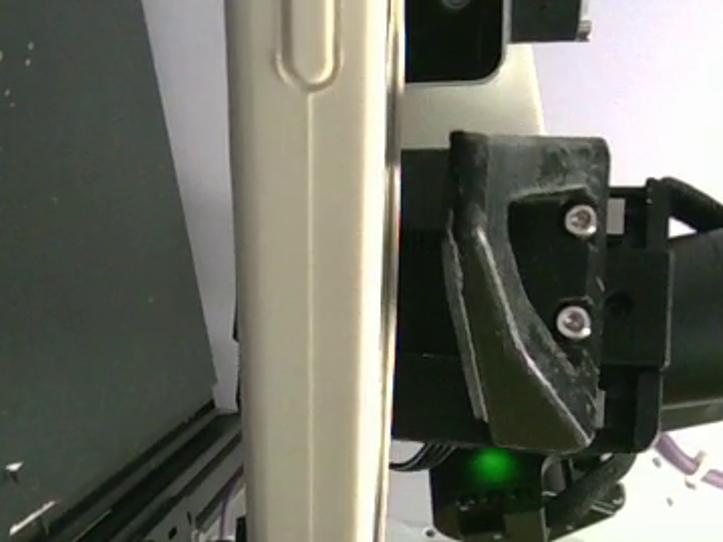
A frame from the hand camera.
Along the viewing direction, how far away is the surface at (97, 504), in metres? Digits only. 0.464
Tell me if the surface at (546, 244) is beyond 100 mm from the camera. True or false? true
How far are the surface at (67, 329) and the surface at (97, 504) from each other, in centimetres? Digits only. 10.9
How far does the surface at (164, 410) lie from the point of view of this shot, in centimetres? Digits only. 58.9
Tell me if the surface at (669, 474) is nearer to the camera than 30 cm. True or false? false
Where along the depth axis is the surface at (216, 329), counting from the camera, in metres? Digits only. 0.779
